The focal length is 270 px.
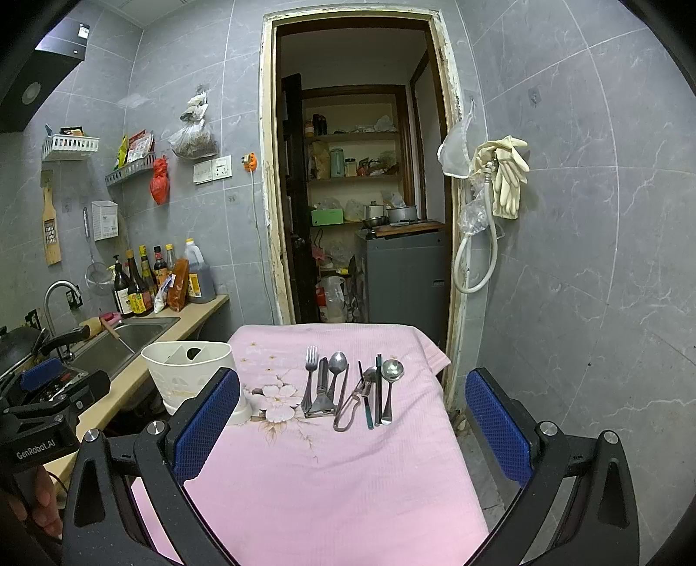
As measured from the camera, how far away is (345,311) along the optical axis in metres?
1.984

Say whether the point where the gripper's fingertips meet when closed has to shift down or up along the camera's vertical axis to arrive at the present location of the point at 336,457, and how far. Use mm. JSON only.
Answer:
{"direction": "down", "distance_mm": 187}

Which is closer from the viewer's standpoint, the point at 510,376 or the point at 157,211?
the point at 510,376

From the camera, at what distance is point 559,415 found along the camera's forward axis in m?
0.503

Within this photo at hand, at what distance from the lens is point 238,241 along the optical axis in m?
0.932

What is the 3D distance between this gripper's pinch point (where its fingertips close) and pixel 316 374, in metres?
0.403

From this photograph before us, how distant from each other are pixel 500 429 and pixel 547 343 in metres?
0.735

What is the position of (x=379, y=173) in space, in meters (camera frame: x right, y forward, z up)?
(0.245, 2.025, 0.988)

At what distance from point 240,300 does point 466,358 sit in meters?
0.999

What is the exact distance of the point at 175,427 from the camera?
64 mm

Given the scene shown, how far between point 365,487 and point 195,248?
3.087 ft

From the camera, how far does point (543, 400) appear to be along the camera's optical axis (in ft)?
1.920

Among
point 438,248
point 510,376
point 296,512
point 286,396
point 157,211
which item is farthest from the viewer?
point 438,248

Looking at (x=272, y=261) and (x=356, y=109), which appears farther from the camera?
(x=356, y=109)

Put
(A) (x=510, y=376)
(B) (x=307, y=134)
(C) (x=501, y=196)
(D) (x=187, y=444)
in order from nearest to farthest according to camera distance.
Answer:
1. (D) (x=187, y=444)
2. (C) (x=501, y=196)
3. (A) (x=510, y=376)
4. (B) (x=307, y=134)

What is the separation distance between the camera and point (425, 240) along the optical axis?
51.62 inches

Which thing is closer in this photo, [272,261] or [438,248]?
[272,261]

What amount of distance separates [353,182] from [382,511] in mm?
2223

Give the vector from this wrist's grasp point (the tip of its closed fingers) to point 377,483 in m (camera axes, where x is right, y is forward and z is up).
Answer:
(0.033, 0.141, -0.198)

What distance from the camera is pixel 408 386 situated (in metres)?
0.454

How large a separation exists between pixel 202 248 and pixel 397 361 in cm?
85.9

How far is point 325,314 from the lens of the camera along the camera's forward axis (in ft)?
6.378

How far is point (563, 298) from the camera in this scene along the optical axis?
52.8cm

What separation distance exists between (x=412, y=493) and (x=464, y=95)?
45.93 inches

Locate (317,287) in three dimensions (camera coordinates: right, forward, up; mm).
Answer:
(-229, 1895, 46)

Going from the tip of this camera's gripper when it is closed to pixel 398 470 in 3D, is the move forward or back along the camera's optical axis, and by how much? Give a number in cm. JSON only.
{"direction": "forward", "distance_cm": 15.7}

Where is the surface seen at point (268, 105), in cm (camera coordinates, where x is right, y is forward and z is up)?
(-30.1, 77.2, 69.5)
